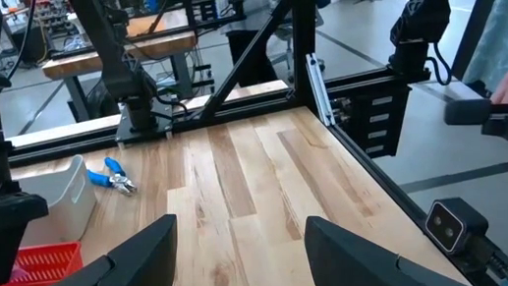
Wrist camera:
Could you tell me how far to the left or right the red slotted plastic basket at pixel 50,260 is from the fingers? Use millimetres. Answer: 218 left
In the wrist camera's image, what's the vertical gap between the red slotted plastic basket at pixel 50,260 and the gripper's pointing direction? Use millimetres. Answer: 177 down
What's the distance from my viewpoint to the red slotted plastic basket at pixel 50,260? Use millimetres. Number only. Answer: 397
